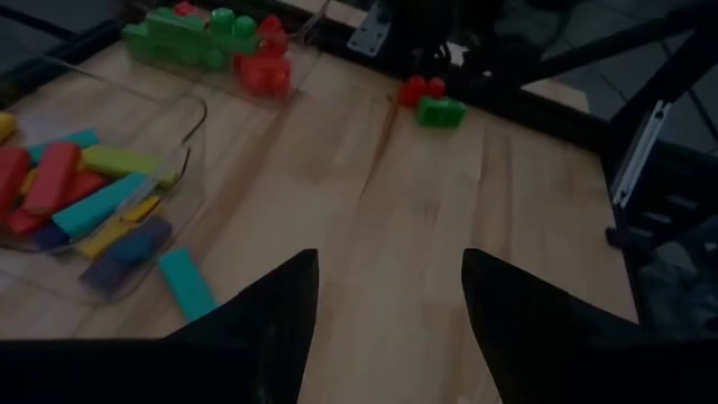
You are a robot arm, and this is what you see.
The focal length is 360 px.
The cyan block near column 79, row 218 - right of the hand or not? no
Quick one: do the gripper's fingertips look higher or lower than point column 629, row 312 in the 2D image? higher
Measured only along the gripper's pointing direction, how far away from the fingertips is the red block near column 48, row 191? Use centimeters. 19.2 centimeters
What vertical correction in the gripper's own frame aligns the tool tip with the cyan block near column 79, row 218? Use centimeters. down: 5.5 centimeters
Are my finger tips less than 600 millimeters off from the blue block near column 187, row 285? yes
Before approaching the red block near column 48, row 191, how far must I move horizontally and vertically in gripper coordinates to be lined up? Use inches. left: 10.9 inches and down: 1.5 inches
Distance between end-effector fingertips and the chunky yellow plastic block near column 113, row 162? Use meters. 0.342 meters
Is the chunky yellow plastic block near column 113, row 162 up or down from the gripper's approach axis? down
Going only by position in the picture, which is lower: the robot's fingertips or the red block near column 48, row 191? the robot's fingertips
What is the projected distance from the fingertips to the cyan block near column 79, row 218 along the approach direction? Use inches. 6.9 inches
